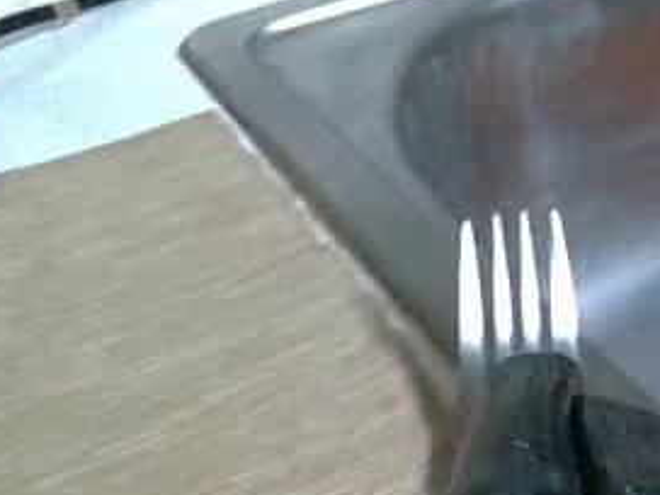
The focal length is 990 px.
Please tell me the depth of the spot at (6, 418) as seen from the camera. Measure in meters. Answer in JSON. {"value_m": 0.238}
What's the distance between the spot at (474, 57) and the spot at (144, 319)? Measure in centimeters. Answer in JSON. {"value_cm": 19.5}
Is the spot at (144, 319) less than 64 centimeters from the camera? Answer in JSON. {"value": true}
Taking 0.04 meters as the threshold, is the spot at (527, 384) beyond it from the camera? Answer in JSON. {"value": true}
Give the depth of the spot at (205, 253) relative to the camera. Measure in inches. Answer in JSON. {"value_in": 11.0}
